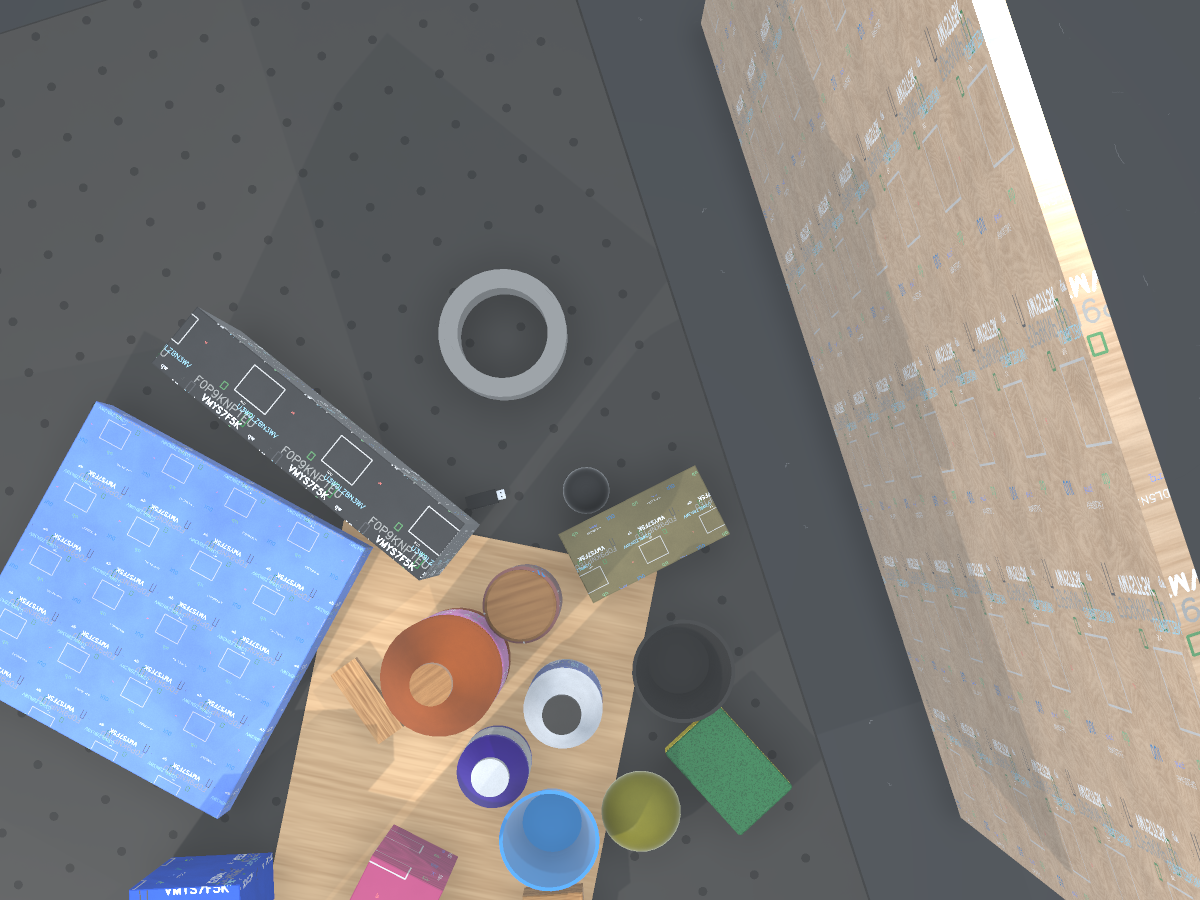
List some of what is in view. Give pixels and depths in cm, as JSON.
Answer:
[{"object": "jar", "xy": [522, 603], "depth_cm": 165.6}, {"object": "ball", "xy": [586, 490], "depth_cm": 177.0}]

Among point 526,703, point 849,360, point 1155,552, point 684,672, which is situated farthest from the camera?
point 849,360

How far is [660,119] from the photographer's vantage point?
8.857ft

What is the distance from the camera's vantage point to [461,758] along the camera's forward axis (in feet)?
5.584

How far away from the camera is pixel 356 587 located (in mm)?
1805

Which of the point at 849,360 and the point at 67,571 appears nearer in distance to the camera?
the point at 67,571

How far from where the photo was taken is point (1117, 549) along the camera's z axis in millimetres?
1402

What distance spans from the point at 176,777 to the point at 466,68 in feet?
2.137

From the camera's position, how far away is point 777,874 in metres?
1.797

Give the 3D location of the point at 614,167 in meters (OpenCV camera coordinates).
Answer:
(0.013, -0.245, 1.821)

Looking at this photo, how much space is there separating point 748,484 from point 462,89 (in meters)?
0.978

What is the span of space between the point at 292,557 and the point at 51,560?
0.656 feet

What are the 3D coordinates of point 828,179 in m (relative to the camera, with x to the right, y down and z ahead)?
(0.228, -0.270, 2.095)

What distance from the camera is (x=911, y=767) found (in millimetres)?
2667

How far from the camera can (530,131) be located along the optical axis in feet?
5.979

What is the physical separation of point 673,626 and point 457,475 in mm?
238

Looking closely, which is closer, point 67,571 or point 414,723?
point 414,723

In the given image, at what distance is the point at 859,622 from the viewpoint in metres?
2.674
